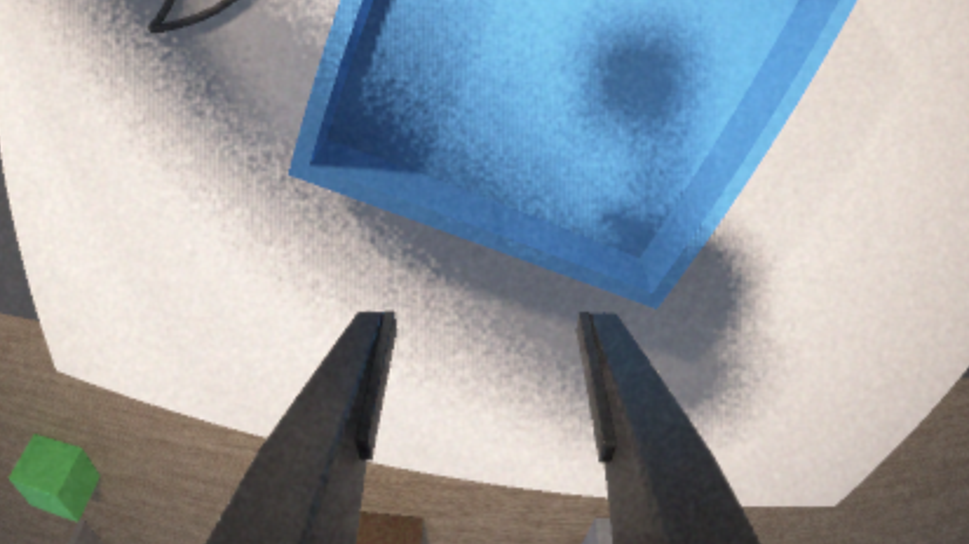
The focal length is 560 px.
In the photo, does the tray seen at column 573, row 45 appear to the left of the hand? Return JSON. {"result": false}
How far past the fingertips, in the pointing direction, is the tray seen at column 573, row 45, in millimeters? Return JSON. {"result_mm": 128}
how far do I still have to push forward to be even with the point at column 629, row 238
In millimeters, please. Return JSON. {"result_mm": 130}
